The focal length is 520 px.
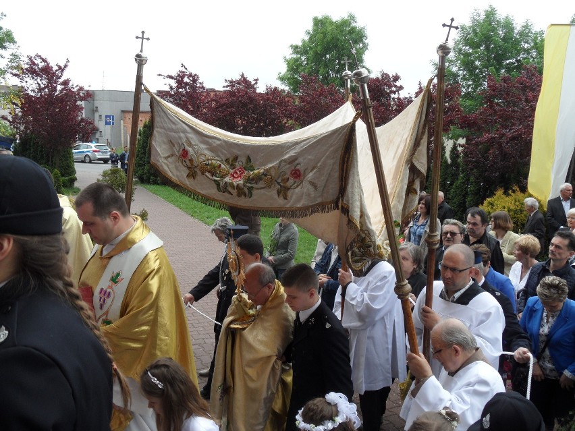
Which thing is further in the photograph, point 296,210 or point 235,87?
point 235,87

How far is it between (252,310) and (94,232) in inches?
54.8

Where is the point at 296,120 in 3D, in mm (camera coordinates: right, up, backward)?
(274, 2861, -15719)

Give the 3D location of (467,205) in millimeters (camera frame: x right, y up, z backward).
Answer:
(5392, 303, -15672)

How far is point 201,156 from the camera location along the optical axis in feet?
11.9

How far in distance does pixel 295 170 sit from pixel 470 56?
31800 millimetres

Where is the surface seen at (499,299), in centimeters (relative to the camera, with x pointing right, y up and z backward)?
(186, -73, -459)

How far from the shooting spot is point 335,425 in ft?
9.15

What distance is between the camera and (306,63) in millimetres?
42000

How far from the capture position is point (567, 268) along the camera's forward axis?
5453 millimetres

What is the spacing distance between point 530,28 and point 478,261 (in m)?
31.4

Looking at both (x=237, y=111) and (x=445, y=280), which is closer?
(x=445, y=280)

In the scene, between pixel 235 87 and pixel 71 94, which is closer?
pixel 235 87

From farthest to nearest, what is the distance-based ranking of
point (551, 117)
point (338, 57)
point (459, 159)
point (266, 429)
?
point (338, 57) > point (459, 159) > point (551, 117) > point (266, 429)

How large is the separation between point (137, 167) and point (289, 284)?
27.7 meters

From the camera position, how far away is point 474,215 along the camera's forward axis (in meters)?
6.54

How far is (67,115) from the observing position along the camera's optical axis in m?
23.6

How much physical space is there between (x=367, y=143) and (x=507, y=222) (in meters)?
4.02

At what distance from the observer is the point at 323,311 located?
12.4 ft

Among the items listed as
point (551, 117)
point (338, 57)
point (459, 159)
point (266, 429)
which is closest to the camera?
point (266, 429)

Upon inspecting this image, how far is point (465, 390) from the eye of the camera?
2988 mm

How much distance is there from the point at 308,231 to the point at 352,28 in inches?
1531

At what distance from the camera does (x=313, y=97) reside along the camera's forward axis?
14453 mm
